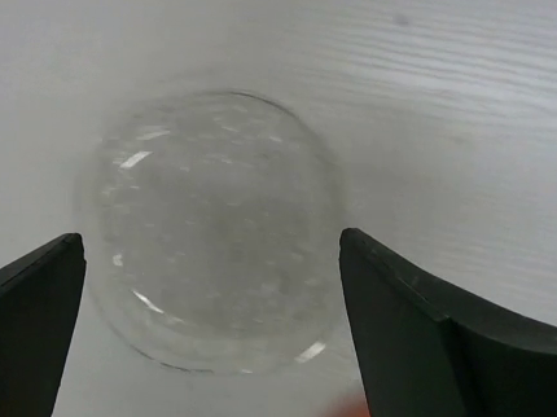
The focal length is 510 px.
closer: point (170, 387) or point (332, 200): point (332, 200)
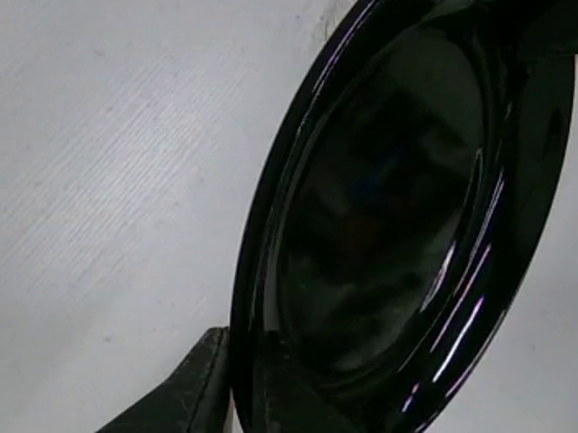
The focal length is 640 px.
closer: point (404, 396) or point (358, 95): point (358, 95)
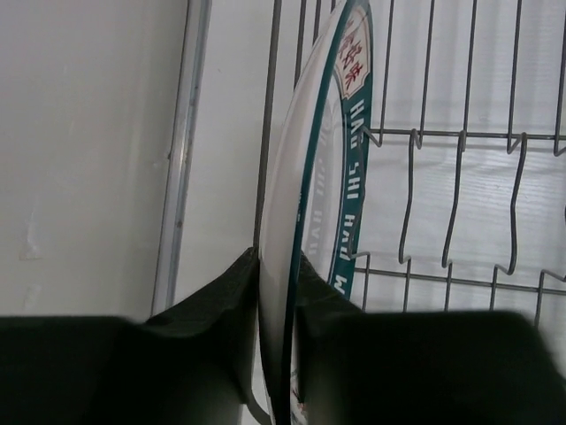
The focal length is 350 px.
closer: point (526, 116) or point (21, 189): point (21, 189)
